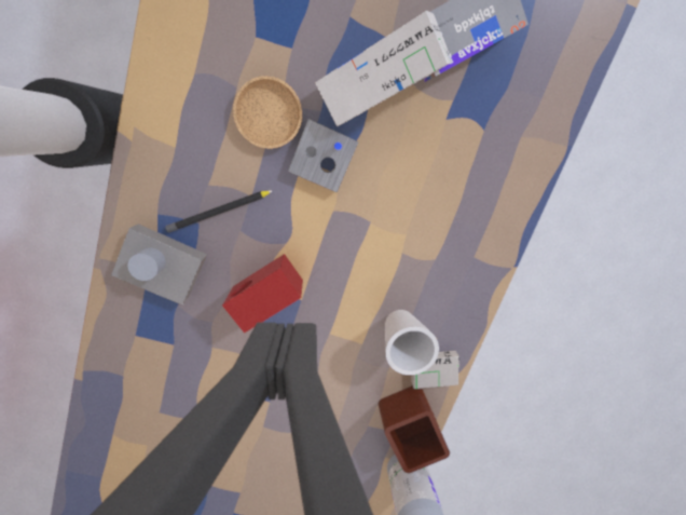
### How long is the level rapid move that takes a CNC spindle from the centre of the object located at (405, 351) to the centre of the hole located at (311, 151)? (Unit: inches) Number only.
10

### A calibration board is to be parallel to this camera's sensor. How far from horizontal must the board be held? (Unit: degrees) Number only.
16

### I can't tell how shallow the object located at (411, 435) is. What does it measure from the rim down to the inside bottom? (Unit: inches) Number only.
2

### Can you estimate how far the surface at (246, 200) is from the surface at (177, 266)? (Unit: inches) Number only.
4

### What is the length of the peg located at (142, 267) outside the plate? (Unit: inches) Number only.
1

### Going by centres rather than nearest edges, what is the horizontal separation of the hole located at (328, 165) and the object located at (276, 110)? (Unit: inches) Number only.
3

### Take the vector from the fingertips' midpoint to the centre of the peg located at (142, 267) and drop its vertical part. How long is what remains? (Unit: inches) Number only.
8

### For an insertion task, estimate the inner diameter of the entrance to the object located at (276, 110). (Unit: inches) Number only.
3

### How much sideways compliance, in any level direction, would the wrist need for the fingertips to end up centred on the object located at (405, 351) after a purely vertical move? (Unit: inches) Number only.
8

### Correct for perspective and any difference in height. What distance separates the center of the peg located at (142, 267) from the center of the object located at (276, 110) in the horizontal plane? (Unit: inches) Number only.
8

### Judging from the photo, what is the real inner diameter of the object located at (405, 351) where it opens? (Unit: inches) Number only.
2

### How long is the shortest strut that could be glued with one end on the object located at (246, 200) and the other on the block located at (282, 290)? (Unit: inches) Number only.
3

